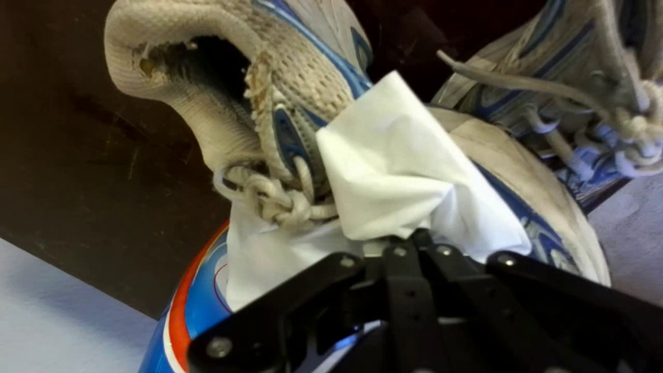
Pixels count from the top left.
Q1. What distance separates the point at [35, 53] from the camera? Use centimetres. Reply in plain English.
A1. The range from the camera to the point at [35, 53] is 29.3 centimetres.

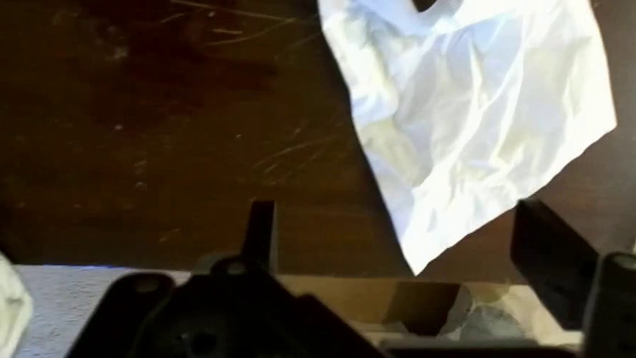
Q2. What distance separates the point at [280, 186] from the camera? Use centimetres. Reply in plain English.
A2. The range from the camera to the point at [280, 186] is 30.9 centimetres.

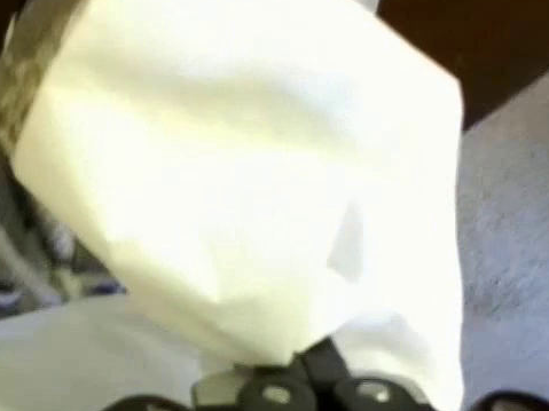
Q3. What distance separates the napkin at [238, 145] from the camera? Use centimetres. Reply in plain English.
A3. The range from the camera to the napkin at [238, 145] is 14.8 centimetres.

